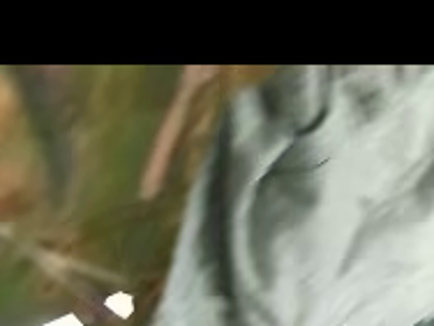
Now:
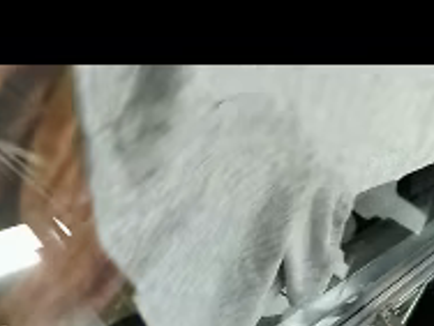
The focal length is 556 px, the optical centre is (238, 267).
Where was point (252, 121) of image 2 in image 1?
[182, 303]
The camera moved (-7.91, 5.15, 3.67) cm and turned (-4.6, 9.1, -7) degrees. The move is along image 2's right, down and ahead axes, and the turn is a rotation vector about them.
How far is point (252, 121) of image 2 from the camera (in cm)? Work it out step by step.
In image 1: (182, 303)
Lens distortion: small
Corrected for the turn = (182, 303) rotated by (4.6, -9.1, 7) degrees = (90, 246)
Parallax in x = 90 − 252 = -162 px
Pixels from centre = 90 − 238 = -148 px
Depth = (focal length × move right − pixels from centre × move ahead) / parallax = (556 × (-7.91) − (-148) × 3.67) / (-162) = (-4397.96 − (-543.16)) / (-162) = -3854.8 / (-162) = 23.8 cm
